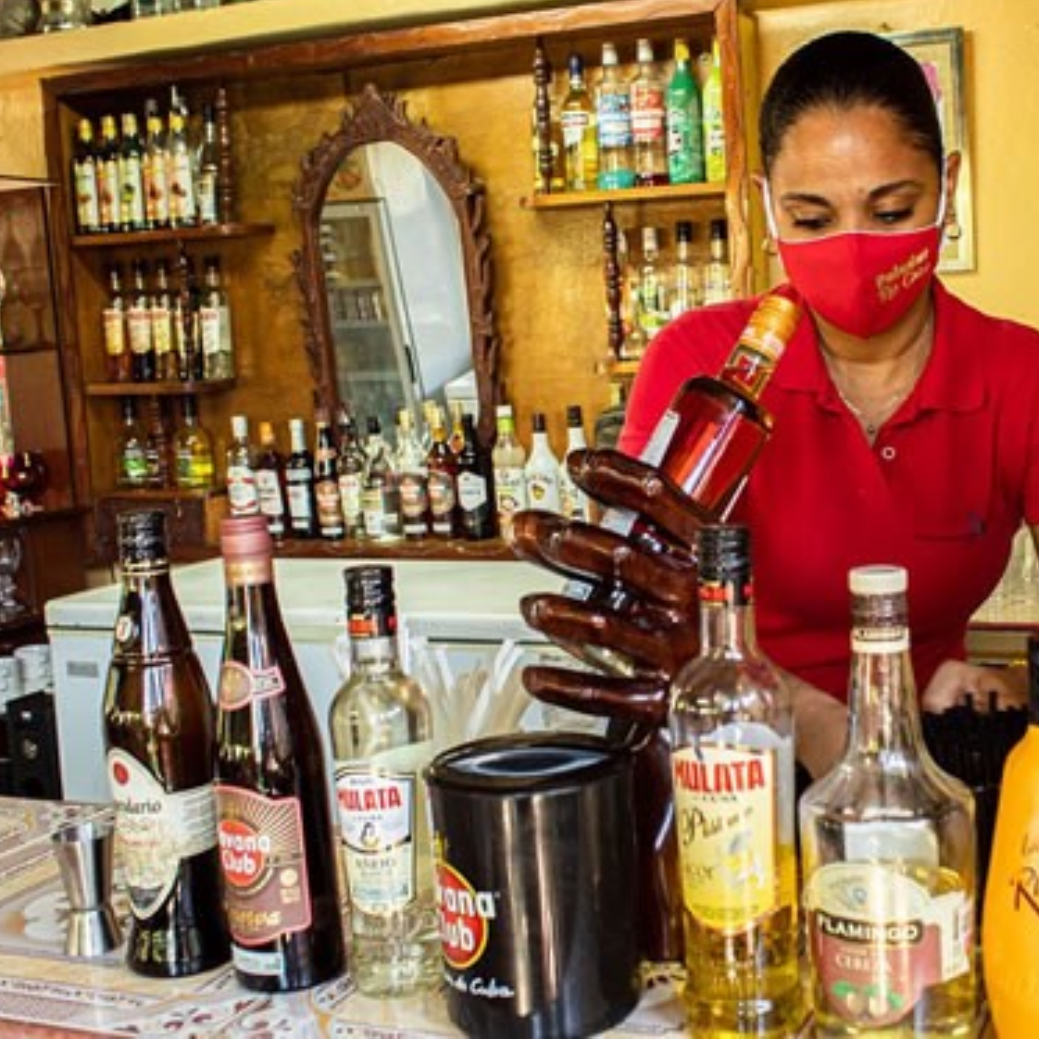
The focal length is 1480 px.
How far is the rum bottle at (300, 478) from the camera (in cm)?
383.0
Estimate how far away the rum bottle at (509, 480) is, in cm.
361.3
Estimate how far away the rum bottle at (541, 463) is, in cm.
358.2
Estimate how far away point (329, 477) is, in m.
3.805
